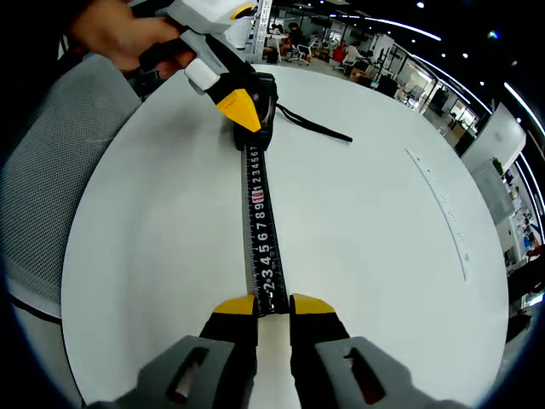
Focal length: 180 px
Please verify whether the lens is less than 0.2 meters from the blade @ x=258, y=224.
Yes
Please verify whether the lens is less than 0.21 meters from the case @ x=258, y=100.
Yes
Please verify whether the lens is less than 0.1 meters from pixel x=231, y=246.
No
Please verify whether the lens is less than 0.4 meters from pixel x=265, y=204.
Yes
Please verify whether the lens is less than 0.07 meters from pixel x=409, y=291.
No
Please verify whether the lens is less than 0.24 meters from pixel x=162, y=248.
Yes
